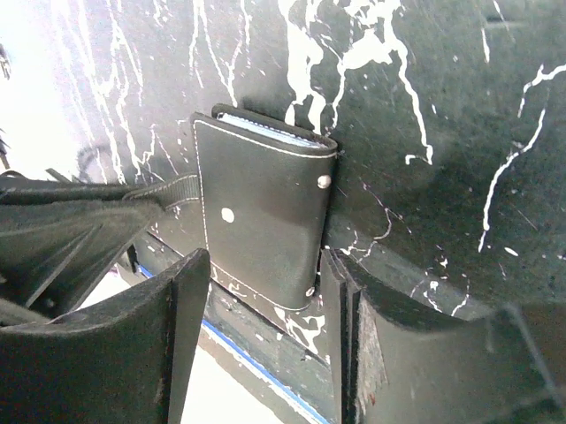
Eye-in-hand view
Estimate the distance between the camera and the spot at pixel x=80, y=160. [millimeters] A rough figure will do. Write numbers in words.
=> Three hundred seventy millimetres.
Distance of the spot at pixel x=80, y=160 relative to the spot at pixel x=488, y=208? [millimeters] A rough figure will do. Write numbers in words.
=> Three hundred eighty-six millimetres.
Estimate how far from the lens the spot at pixel x=258, y=344 is. [millimeters] A rough figure will do. Write numbers in words.
=> Two hundred ninety-one millimetres.
Guess how far the spot at pixel x=346, y=104 is from the lens. [millimeters] A rough figure will do. Write numbers in words.
=> One hundred forty-two millimetres.
Tell which is farther away: the spot at pixel x=116, y=321 or the spot at pixel x=208, y=157.
=> The spot at pixel x=208, y=157.
